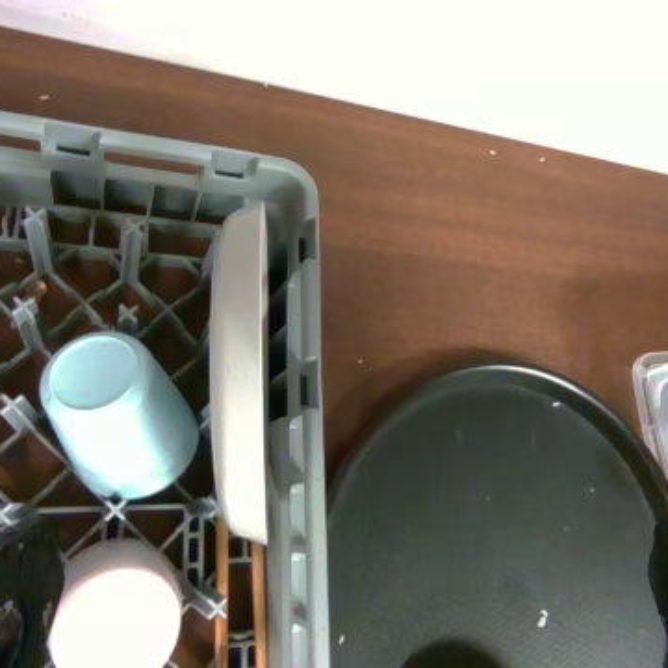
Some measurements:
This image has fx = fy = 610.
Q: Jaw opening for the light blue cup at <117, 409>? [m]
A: I'd put it at 0.064 meters.
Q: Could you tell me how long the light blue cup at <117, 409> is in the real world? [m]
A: Estimated 0.097 meters.
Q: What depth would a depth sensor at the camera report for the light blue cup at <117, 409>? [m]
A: I'd estimate 0.301 meters.
